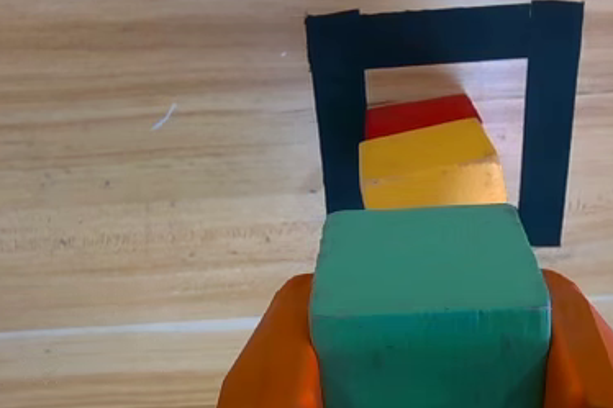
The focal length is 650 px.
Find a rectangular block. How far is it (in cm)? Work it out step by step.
Position in the image: (430, 295)
Opposite edges: (312, 339), (550, 329)
Span in the image = √((550 - 312)² + (339 - 329)²) = 238 px
Actual span ≈ 4.1 cm
Depth = focal length × actual span / span in the image = 650 × 4.1 / 238 = 11.2 cm
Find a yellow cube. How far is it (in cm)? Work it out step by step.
Position in the image: (438, 164)
Opposite edges: (361, 169), (497, 159)
Span in the image = √((497 - 361)² + (169 - 159)²) = 136 px
Actual span ≈ 4.0 cm
Depth = focal length × actual span / span in the image = 650 × 4.0 / 136 = 19.1 cm
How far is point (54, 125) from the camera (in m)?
0.25
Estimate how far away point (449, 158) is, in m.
0.19
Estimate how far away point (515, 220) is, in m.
0.13
